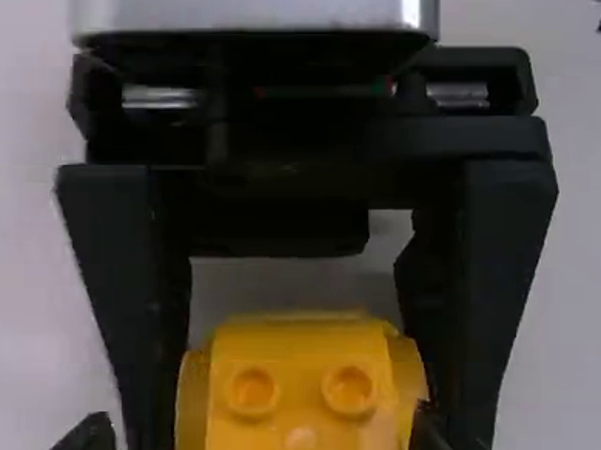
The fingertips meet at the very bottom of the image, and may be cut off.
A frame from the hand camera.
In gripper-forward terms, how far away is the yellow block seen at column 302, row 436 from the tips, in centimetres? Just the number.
0.7
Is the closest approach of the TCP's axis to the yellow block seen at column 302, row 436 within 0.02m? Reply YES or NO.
YES.
